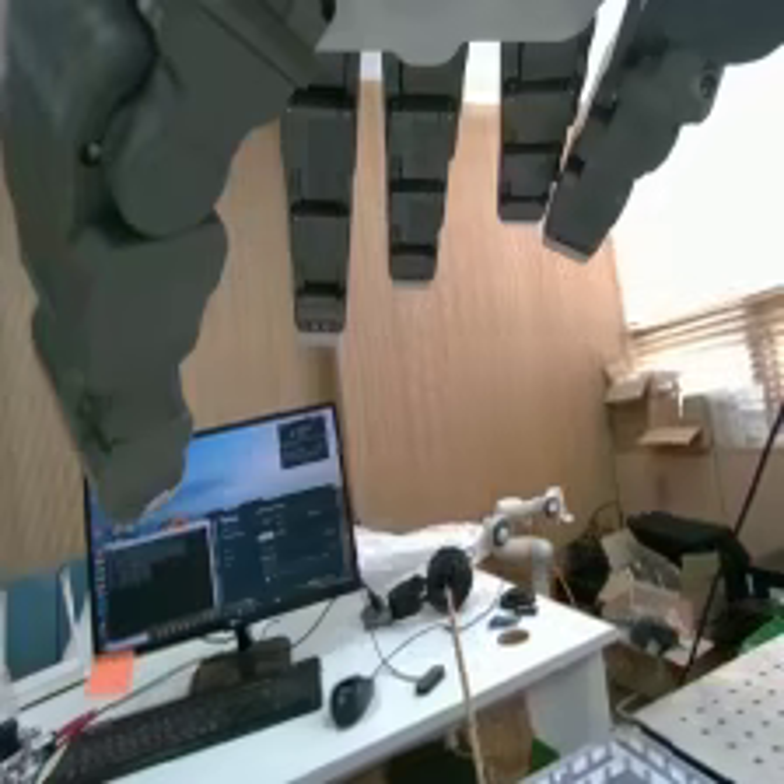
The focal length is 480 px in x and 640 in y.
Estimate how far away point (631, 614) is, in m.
2.25
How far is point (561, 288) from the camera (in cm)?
345.6
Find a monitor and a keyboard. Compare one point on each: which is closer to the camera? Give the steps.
Monitor: at (229, 526), depth ≈ 103.8 cm
Keyboard: at (194, 719), depth ≈ 83.7 cm
Comparison: 83.7 < 103.8
Answer: keyboard
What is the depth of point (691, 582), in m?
2.16
